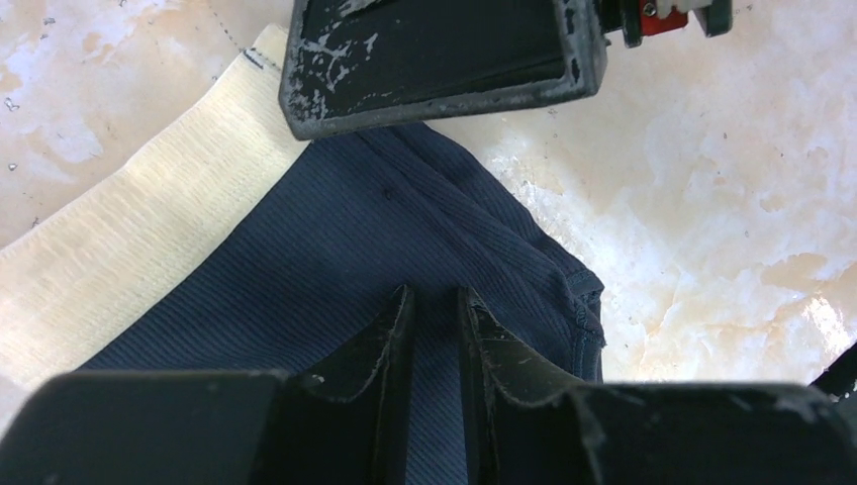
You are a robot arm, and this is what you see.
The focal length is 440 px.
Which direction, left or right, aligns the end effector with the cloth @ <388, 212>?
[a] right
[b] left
[b] left
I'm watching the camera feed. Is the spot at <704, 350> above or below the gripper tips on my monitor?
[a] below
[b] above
[a] below
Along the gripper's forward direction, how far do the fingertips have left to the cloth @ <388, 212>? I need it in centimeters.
1.8 centimeters
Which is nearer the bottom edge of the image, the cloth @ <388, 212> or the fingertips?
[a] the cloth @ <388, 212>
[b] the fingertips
[b] the fingertips
